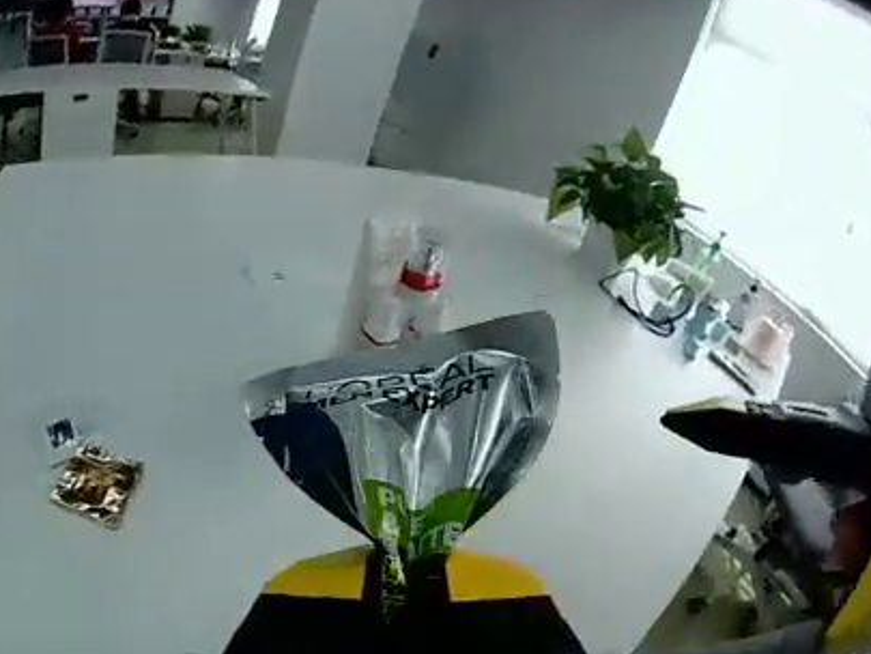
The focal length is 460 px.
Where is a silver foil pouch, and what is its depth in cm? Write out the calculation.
Position in the image: (409, 437)
Edge pixels: (293, 481), (551, 422)
Apparent size = sqrt((551 - 293)^2 + (481 - 422)^2) = 265 px
Actual size ≈ 7.4 cm
Distance from the camera = focal length * actual size / apparent size = 460 * 7.4 / 265 = 12.8 cm
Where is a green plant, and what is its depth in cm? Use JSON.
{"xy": [620, 186], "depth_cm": 93.8}
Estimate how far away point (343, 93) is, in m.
2.533
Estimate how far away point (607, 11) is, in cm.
201.8
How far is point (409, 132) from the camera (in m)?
3.408
